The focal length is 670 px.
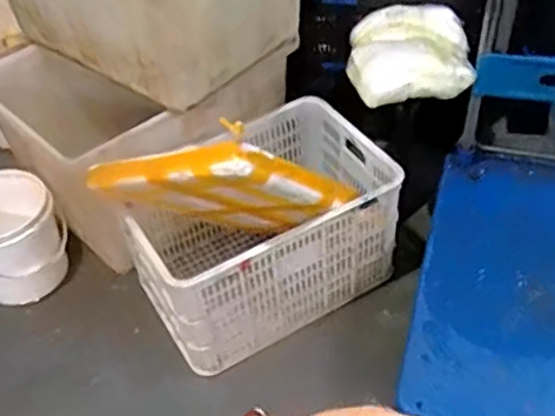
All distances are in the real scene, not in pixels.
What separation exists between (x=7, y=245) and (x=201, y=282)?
23.58 inches

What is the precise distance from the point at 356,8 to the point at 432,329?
2.999ft

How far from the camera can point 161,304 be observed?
1.640m

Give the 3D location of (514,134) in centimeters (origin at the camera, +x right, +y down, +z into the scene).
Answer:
(77.5, -24.0, 215.3)

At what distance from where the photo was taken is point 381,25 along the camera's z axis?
1.773 m

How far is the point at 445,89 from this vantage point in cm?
162.6

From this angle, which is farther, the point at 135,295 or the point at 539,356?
the point at 135,295

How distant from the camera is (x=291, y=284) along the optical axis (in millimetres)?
1565

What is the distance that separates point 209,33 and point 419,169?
73.7cm

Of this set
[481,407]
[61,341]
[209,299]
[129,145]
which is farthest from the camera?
[61,341]

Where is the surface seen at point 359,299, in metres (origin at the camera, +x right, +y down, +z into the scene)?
(0.222, 0.247, 1.803)

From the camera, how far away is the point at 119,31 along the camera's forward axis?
1.618 meters

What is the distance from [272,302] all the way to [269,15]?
2.286ft

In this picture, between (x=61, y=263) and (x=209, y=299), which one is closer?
(x=209, y=299)

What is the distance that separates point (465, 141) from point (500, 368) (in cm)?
62.7

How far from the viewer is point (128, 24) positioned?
1.577 meters

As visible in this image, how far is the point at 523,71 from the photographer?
62.78 inches

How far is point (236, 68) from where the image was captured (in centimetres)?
164.6

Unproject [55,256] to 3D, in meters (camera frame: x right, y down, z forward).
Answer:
(-0.573, 0.126, 1.757)

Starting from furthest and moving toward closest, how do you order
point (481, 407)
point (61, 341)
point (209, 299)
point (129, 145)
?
1. point (61, 341)
2. point (129, 145)
3. point (209, 299)
4. point (481, 407)

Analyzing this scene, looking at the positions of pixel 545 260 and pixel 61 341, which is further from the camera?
pixel 61 341

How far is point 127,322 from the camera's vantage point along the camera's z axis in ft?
5.654

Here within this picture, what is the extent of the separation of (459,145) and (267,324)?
0.691 metres
